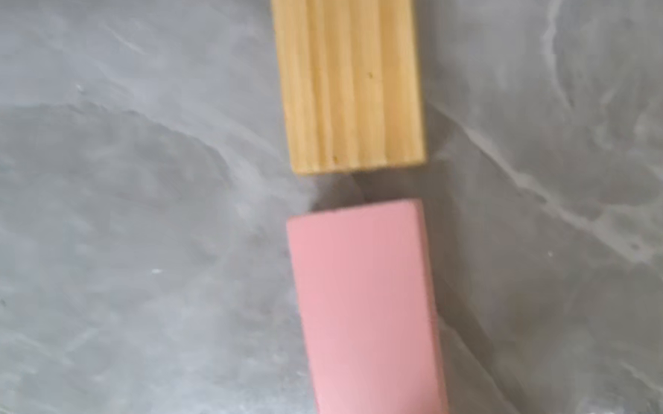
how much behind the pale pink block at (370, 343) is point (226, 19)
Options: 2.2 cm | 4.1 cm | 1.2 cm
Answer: 2.2 cm
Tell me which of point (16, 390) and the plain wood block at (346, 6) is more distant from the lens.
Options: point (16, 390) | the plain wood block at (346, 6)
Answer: point (16, 390)
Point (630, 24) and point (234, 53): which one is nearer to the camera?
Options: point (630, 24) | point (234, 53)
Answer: point (630, 24)
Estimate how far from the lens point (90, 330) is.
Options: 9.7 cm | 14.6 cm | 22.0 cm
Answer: 14.6 cm
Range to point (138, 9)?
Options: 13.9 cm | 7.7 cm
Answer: 13.9 cm
